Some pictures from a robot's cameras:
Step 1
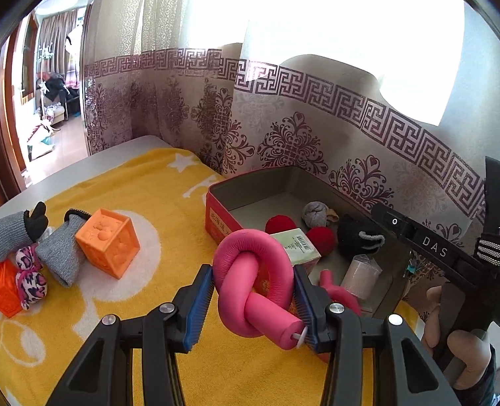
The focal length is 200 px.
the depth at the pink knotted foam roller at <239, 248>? 11.1 centimeters.
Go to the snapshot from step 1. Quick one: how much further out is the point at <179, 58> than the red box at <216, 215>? 8.8 centimeters.
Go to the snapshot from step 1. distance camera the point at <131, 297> 17.3 centimeters.
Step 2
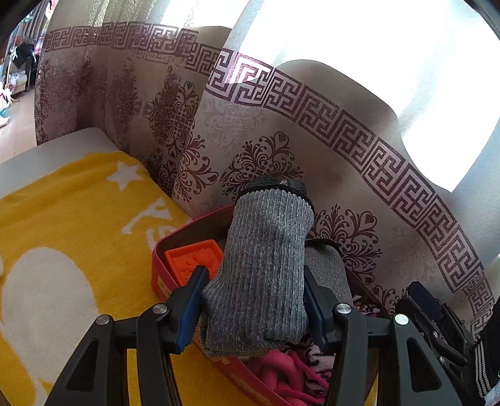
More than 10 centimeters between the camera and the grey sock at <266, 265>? No.
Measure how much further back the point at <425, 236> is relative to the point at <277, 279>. 9.2 centimeters.
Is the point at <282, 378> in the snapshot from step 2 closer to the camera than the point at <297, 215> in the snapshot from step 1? Yes.
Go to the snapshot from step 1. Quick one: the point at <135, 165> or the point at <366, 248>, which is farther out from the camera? The point at <135, 165>.
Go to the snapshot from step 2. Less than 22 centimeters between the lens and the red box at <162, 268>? Yes.
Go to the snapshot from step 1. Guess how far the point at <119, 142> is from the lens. 47.5 centimeters.
